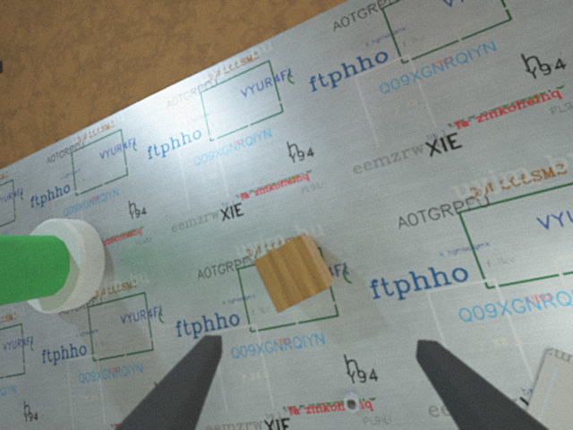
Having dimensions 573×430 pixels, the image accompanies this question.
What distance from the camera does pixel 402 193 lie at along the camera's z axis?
173 mm

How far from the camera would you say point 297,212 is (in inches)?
7.57

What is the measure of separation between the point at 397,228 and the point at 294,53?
167mm

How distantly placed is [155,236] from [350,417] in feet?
0.696

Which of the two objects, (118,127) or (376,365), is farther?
(118,127)

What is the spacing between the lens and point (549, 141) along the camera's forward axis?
0.153m

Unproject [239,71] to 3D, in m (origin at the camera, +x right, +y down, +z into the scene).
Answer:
(-0.042, -0.129, 0.220)

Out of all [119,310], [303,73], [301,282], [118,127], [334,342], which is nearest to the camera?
[301,282]

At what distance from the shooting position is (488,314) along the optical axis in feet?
0.501

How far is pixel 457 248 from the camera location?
16.1 cm

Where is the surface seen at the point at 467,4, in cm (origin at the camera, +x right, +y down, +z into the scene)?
(12.9, -15.0, 17.4)

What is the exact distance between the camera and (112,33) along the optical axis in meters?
1.159

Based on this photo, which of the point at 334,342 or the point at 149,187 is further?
the point at 149,187

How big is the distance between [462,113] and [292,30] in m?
0.151

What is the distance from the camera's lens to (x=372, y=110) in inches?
7.26

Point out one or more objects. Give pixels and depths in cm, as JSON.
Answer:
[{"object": "block", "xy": [293, 272], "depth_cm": 15.2}, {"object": "nut", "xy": [351, 407], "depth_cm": 16.6}]

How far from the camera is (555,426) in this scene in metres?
0.139

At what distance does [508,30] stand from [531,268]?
0.517 ft
